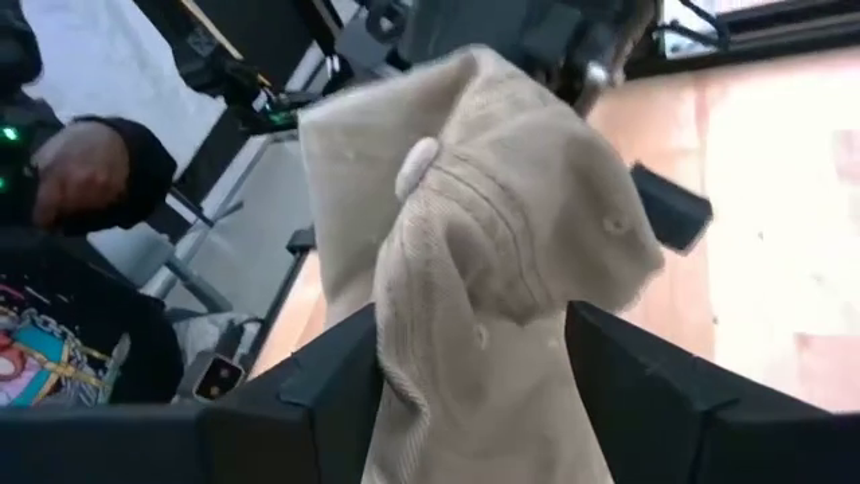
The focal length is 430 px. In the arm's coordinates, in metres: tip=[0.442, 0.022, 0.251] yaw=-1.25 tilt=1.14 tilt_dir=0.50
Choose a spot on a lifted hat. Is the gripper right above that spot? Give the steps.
Lifted hat: pixel (469, 242)
Going straight down, the gripper lands at: (474, 318)
Gap right in the image: about 0.005 m
Gap up in the image: about 0.007 m
Image right, in the arm's axes = (cos(yaw), sin(yaw)) = (cos(-1.25), sin(-1.25)) = (0.315, -0.949)
Image up, in the arm's axes = (-sin(yaw), cos(yaw)) = (0.949, 0.315)
Move = gap right * image right + gap up * image up = 0.005 * (0.315, -0.949) + 0.007 * (0.949, 0.315) = (0.008, -0.003) m
New position = tip + move = (0.442, 0.022) + (0.008, -0.003) = (0.450, 0.019) m
Length of the move = sqrt(0.008^2 + (-0.003)^2) = 0.009 m
Lined up (within 0.02 m)? 0.009 < 0.02, so yes
